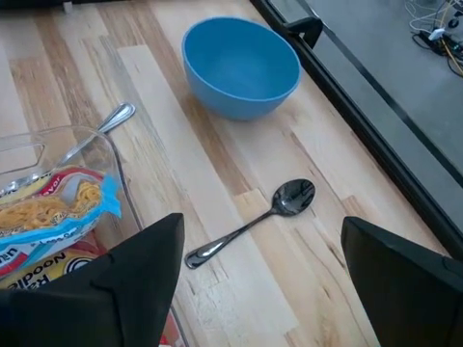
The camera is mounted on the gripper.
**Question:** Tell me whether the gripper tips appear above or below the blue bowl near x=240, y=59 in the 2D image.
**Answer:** below

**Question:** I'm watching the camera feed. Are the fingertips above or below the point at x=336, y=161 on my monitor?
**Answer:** below

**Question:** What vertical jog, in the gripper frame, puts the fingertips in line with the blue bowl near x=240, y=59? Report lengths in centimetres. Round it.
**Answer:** 5 centimetres up

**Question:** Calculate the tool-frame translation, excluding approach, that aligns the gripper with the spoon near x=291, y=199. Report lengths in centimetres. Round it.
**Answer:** 5 centimetres to the right, then 10 centimetres down

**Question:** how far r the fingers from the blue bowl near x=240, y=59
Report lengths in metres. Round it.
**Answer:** about 0.38 metres

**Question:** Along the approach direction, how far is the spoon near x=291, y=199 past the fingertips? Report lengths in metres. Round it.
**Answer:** about 0.23 metres

